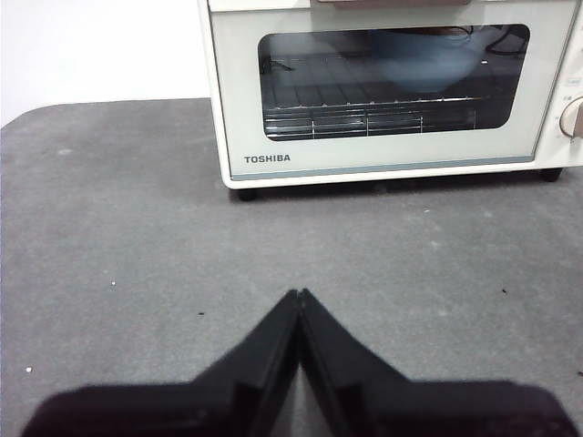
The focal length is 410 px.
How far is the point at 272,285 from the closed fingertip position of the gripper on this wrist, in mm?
183

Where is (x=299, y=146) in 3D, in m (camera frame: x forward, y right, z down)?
(0.364, 0.001, -0.064)

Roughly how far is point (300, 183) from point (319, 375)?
30.2 centimetres

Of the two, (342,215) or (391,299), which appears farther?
(342,215)

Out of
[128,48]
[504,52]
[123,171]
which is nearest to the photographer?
[504,52]

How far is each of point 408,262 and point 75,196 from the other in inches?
12.91

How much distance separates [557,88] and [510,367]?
0.244m

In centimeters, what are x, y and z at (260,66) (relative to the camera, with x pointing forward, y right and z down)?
(32.3, -2.9, -12.0)

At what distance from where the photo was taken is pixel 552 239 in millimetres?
344

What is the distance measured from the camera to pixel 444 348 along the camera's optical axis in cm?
25.4

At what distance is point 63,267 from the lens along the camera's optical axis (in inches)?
12.74

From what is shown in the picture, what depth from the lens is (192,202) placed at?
403 mm

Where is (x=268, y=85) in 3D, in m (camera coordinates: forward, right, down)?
(0.332, -0.024, -0.108)

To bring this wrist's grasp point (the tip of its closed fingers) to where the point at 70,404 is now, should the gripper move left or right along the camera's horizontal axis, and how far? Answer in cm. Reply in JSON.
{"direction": "left", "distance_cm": 3.1}

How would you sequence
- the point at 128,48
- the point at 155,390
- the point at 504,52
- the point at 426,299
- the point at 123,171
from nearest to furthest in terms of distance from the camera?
the point at 155,390
the point at 426,299
the point at 504,52
the point at 123,171
the point at 128,48

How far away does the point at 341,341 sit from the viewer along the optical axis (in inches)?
3.73

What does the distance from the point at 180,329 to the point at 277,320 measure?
0.607ft

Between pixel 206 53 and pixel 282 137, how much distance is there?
9.0 centimetres

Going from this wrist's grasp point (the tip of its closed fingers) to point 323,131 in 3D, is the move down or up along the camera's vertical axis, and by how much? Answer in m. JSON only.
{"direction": "up", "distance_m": 0.106}

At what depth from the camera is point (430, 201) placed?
39.7 centimetres

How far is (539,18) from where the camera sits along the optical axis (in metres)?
0.318

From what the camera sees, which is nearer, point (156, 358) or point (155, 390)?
point (155, 390)

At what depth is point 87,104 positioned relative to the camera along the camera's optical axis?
2.172ft

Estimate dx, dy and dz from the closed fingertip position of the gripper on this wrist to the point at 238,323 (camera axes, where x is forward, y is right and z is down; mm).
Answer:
(150, -41, 40)

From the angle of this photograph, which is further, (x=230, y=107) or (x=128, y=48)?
(x=128, y=48)

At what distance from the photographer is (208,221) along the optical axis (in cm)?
37.5

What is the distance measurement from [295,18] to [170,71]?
1.374 feet
